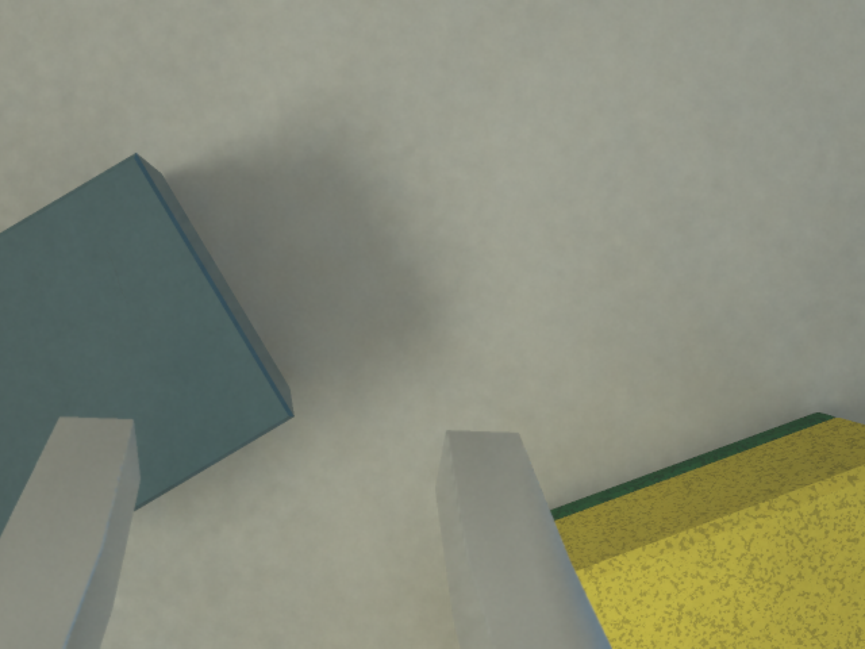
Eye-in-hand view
> Determine if the sponge at (742,545) is positioned left of the end effector. Write 1 for yes and 0 for no.
0
> For alignment with the surface at (616,80), what lateral step should the arm take? [cm] No need to be exact.
7 centimetres to the right
> quick check: the box at (72,348) left or right of the tool tip
left
> how far is the hand from the surface at (648,522) at the finger tips
[cm] No need to be exact.
approx. 10 centimetres
> Suppose you drive the end effector forward by 9.1 centimetres. Would you still come up short of the box at (72,348)? Write 1 for yes and 0 for no.
0
